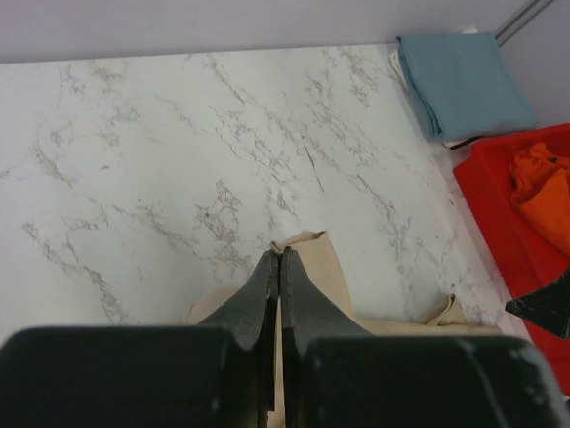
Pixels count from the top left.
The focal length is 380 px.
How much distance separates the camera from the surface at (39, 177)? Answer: Measured from the camera, the surface at (39, 177) is 46.5 centimetres away.
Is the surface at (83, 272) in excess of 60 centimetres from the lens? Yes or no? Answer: No.
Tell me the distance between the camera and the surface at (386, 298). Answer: Looking through the camera, the surface at (386, 298) is about 56.9 centimetres away.
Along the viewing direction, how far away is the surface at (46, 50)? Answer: Seen from the camera, the surface at (46, 50) lies at a depth of 50.4 centimetres.
